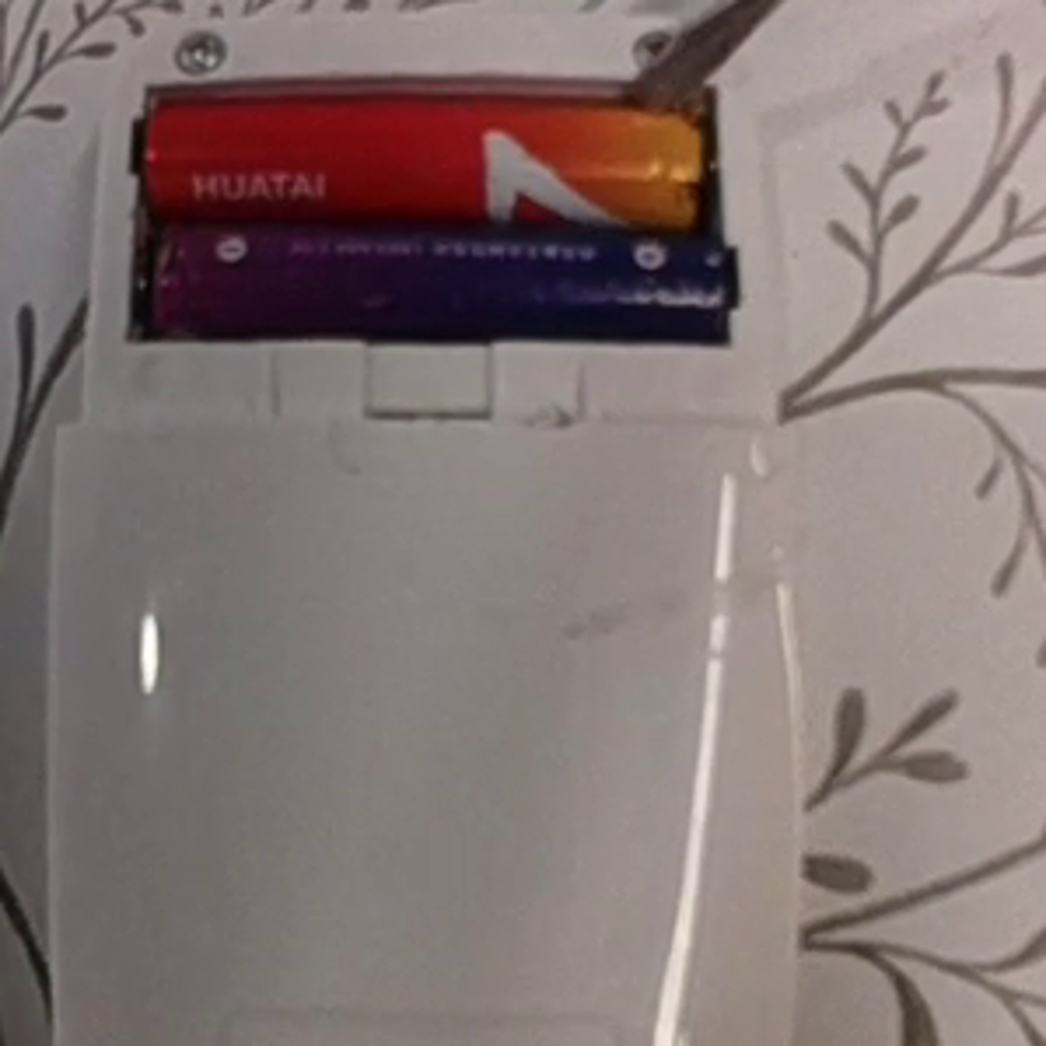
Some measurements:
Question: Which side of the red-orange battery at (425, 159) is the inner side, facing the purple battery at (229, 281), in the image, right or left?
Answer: Left

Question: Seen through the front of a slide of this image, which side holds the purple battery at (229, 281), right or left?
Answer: Left

